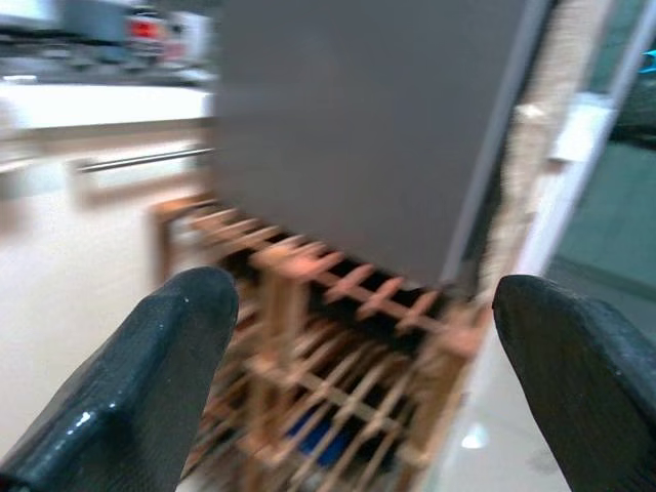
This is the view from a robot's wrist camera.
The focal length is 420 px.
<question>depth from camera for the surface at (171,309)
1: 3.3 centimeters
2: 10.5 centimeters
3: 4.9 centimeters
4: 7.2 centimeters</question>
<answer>4</answer>
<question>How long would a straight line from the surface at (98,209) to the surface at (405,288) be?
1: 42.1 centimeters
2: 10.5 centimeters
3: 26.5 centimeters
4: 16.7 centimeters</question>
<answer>1</answer>
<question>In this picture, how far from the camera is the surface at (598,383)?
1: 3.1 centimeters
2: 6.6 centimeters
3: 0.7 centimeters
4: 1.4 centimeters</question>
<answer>2</answer>
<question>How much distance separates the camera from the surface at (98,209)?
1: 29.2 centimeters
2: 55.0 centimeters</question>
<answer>2</answer>
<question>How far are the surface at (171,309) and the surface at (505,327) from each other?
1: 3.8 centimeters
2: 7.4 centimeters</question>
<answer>2</answer>
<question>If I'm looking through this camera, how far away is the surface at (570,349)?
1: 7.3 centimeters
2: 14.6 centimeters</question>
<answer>1</answer>
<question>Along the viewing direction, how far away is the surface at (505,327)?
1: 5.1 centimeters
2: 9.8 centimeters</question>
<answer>2</answer>
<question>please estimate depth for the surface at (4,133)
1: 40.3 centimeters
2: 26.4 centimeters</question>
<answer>1</answer>
